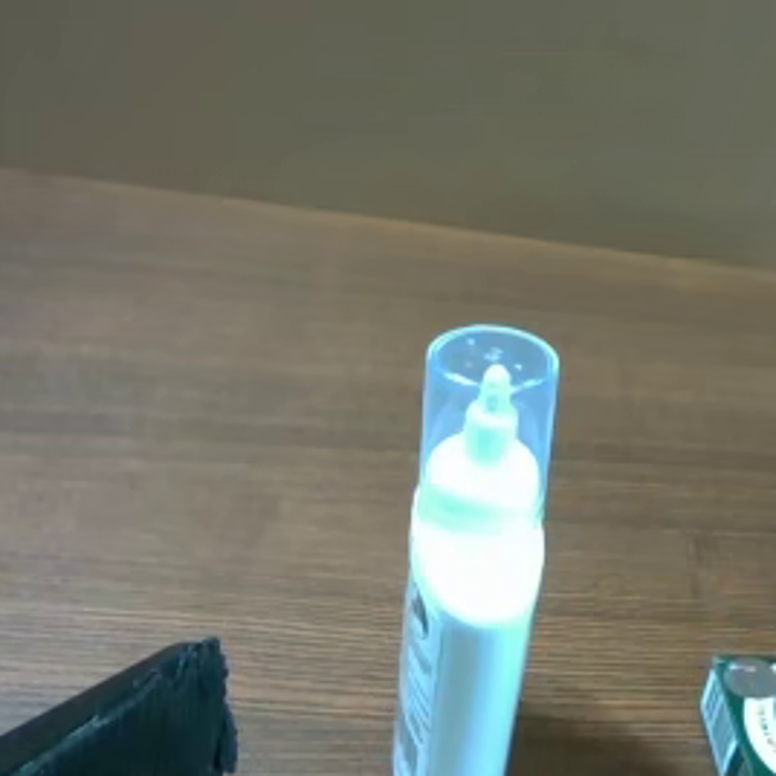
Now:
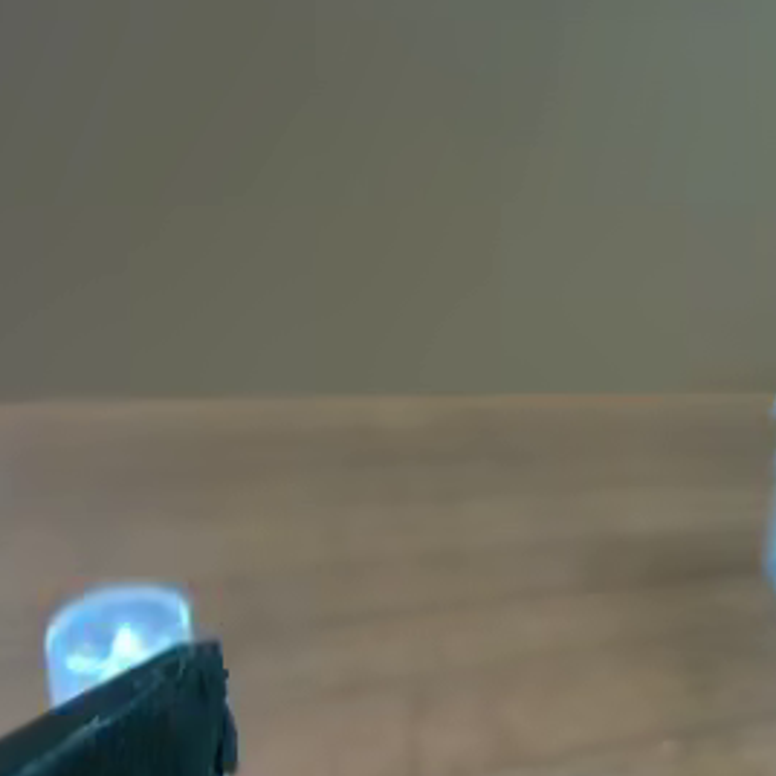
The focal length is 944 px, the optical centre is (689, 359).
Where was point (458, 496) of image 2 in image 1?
[746, 365]
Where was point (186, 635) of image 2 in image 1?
[554, 382]
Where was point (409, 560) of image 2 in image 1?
[697, 415]
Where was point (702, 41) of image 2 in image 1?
out of view
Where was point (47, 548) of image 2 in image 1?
[374, 344]
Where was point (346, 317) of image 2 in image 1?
[652, 176]
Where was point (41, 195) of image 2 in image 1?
[399, 19]
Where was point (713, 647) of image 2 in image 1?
out of view
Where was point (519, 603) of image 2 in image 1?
out of view
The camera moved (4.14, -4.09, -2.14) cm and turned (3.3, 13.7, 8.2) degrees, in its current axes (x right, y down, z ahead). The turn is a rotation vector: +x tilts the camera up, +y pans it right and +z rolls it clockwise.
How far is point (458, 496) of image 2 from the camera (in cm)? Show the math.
In image 1: (746, 365)
Lens distortion: small
With the camera's turn undone = (746, 365) rotated by (-3.3, -13.7, -8.2) degrees = (523, 428)
Disparity in y = 428 − 496 = -68 px
Pixels from centre = 428 − 359 = 69 px
Depth = (focal length × move down − pixels from centre × move ahead) / disparity = (944 × (-4.09) − 69 × (-2.14)) / (-68) = (-3860.96 − (-147.66)) / (-68) = -3713.3 / (-68) = 54.6 cm
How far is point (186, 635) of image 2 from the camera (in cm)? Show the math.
In image 1: (554, 382)
Lens distortion: small
With the camera's turn undone = (554, 382) rotated by (-3.3, -13.7, -8.2) degrees = (320, 477)
Disparity in y = 477 − 635 = -158 px
Pixels from centre = 477 − 359 = 118 px
Depth = (focal length × move down − pixels from centre × move ahead) / disparity = (944 × (-4.09) − 118 × (-2.14)) / (-158) = (-3860.96 − (-252.52)) / (-158) = -3608.44 / (-158) = 22.8 cm
